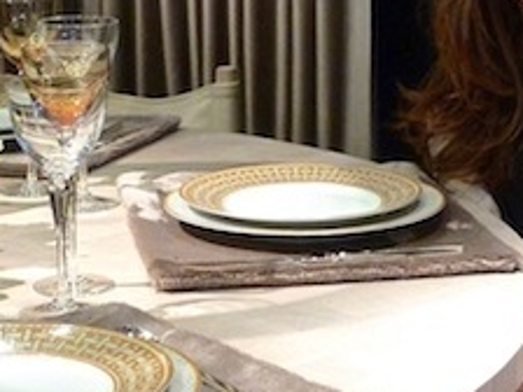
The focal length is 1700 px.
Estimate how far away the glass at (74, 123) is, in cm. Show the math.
Opposite edges: (70, 15), (61, 311)
Actual size ≈ 27.3 cm
Size in pixels = √((70 - 61)² + (311 - 15)²) = 296 px
Distance from the camera = focal length × actual size / size in pixels = 1700 × 27.3 / 296 = 156.8 cm
